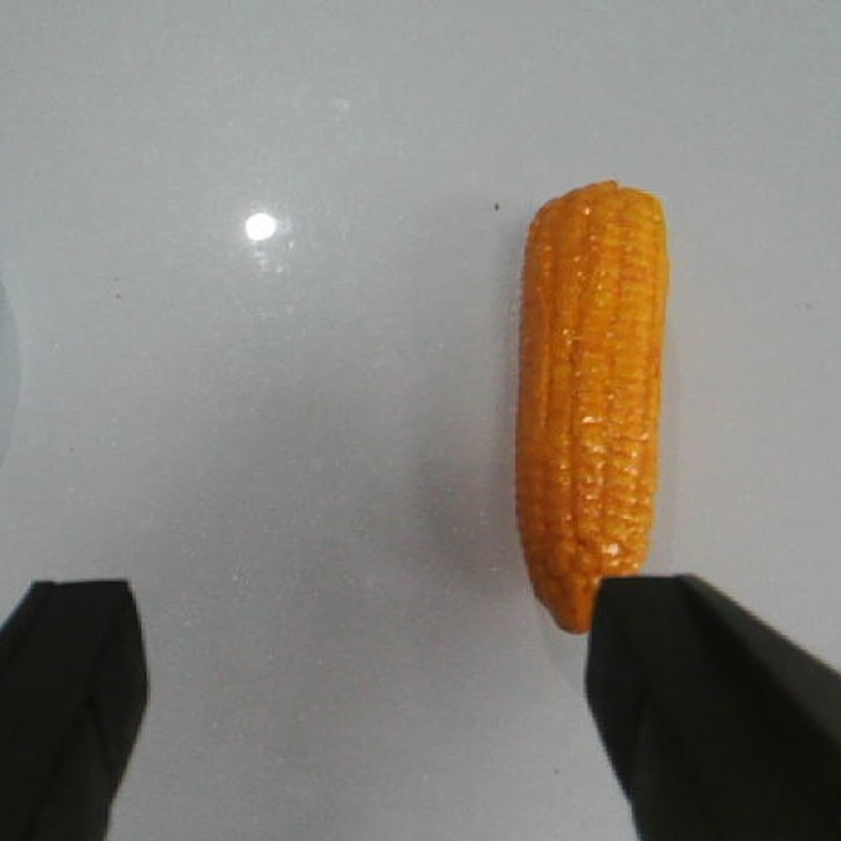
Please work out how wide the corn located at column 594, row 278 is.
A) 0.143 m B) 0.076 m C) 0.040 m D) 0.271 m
C
